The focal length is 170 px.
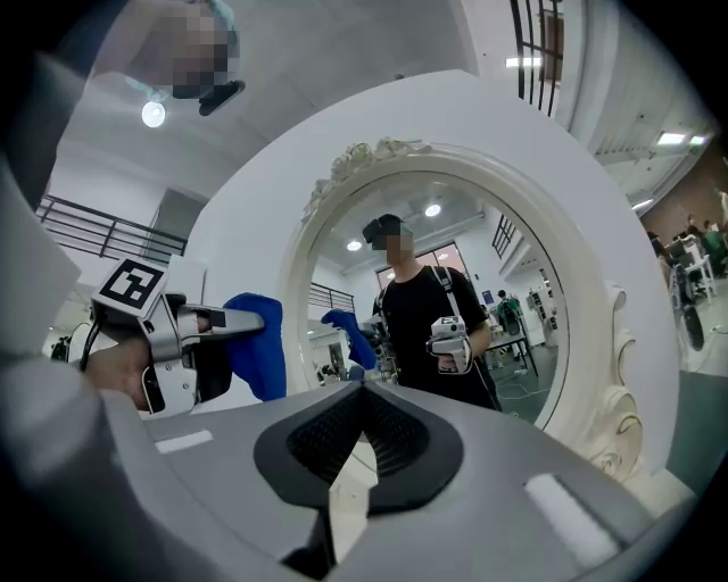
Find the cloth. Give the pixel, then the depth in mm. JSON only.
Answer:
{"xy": [258, 348], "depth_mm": 186}

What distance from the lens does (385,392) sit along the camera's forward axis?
0.088 metres

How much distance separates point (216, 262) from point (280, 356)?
39.32 inches

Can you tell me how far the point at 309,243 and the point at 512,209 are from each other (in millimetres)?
384

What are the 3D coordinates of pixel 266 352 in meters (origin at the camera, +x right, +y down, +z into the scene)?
(-0.119, 0.074, 0.190)

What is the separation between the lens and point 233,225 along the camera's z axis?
2.534 ft

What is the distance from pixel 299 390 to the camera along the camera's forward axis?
310 millimetres

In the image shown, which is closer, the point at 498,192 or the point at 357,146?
the point at 498,192

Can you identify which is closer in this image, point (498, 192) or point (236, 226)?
point (498, 192)

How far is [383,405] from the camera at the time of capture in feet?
0.270

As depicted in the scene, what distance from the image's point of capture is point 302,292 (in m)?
0.378

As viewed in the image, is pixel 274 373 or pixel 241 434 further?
pixel 274 373

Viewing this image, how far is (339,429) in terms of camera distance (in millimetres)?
77

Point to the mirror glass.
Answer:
(479,306)

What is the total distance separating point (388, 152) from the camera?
272 mm

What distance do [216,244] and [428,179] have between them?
48.89 inches

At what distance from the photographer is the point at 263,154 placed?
2.911 feet

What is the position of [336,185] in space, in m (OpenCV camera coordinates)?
(-0.058, -0.229, 0.328)

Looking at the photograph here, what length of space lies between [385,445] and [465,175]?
13.80 inches
